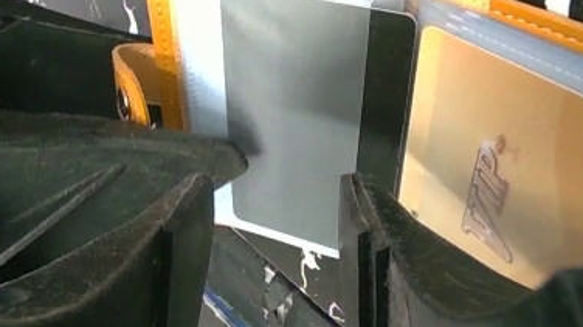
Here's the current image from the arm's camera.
<question>The gold card at x=517, y=163 within 1 in of the fingers' ends?</question>
<answer>No</answer>
